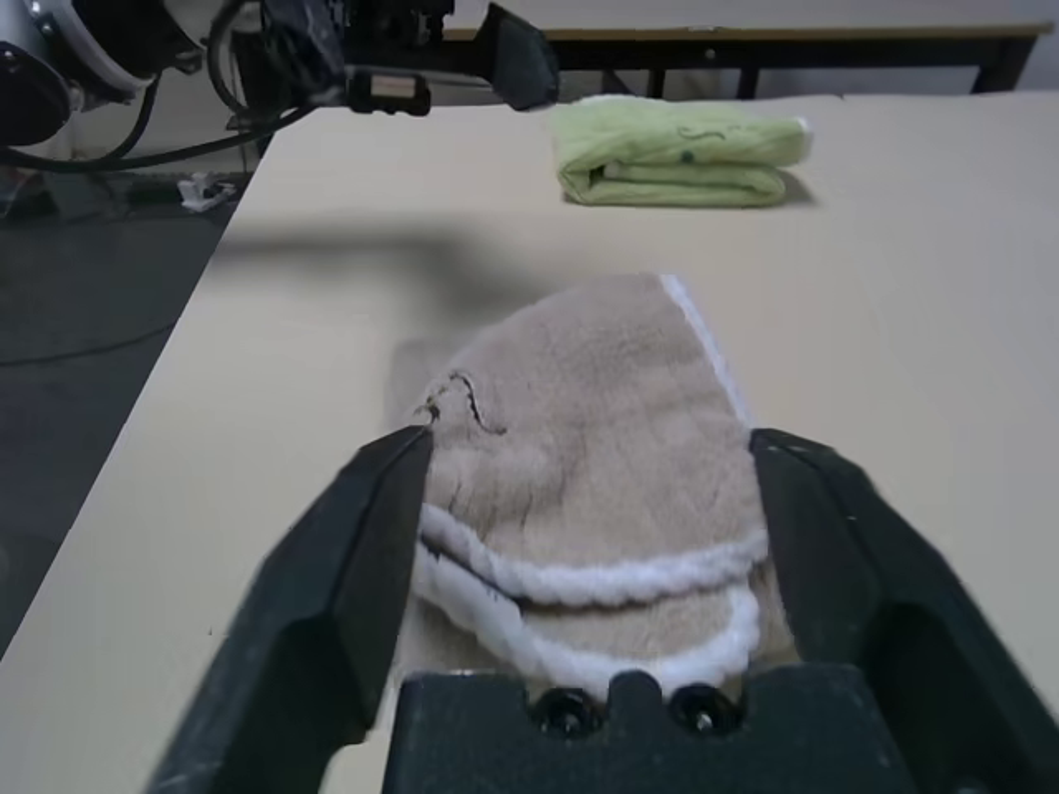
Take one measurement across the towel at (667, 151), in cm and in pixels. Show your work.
True size ≈ 17.8 cm
Edge pixels: (554, 149), (805, 154)
Apparent size = sqrt((805 - 554)^2 + (154 - 149)^2) = 251 px
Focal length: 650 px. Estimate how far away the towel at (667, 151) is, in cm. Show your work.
Distance from the camera = focal length * true size / apparent size = 650 * 17.8 / 251 = 46.1 cm
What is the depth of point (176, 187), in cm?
262.2
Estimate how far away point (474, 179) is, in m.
0.524
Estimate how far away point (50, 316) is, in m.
1.967
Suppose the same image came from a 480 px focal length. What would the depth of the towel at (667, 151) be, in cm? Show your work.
Distance from the camera = focal length * true size / apparent size = 480 * 17.8 / 251 = 34.0 cm
